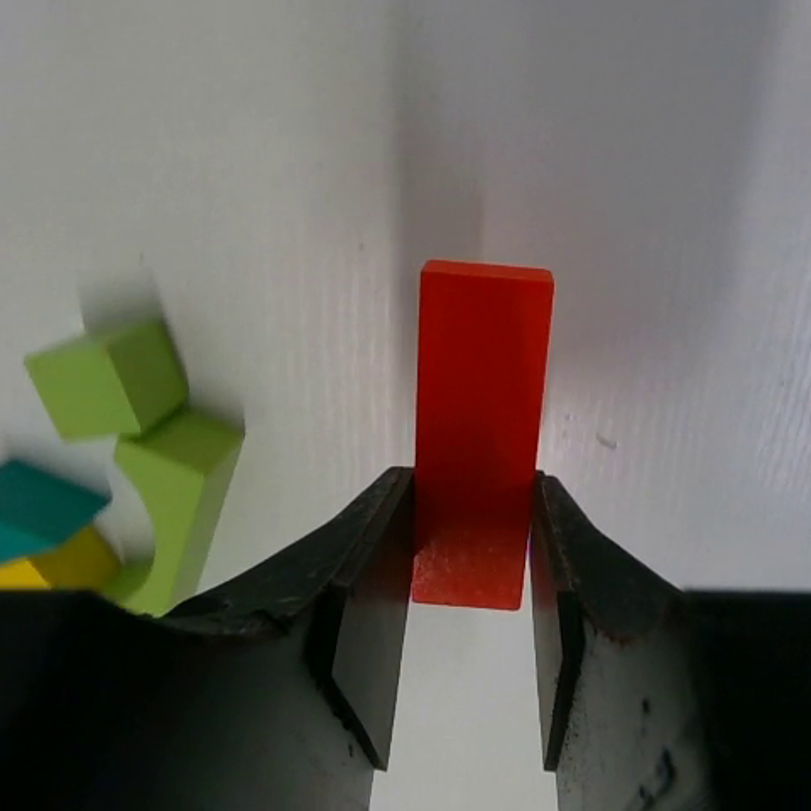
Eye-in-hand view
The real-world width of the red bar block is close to 25 mm.
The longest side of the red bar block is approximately 75 mm.
